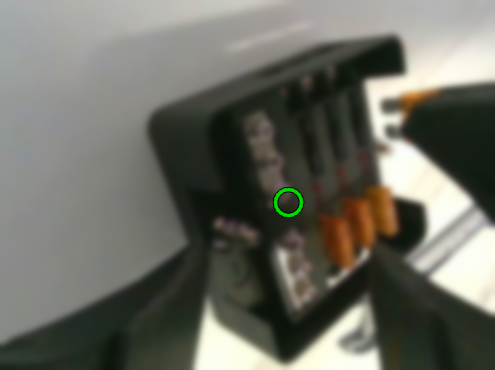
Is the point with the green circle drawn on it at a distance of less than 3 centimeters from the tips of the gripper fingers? Yes.
